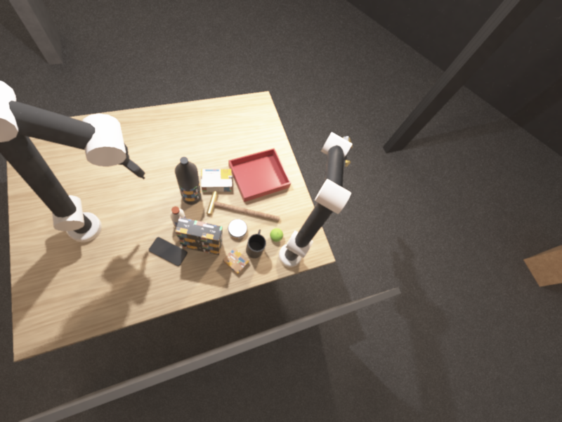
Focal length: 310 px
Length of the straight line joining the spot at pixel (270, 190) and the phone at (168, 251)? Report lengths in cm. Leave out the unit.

53

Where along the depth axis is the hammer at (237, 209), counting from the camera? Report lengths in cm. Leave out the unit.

140

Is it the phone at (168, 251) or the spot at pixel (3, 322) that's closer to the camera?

phone at (168, 251)

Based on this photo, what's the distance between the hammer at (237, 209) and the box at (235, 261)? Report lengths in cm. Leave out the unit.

24

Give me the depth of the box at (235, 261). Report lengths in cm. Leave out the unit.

130

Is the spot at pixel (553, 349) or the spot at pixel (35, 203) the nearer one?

spot at pixel (35, 203)

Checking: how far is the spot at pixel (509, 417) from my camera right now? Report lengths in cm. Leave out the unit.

187

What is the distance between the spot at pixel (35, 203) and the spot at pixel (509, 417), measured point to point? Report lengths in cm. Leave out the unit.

281

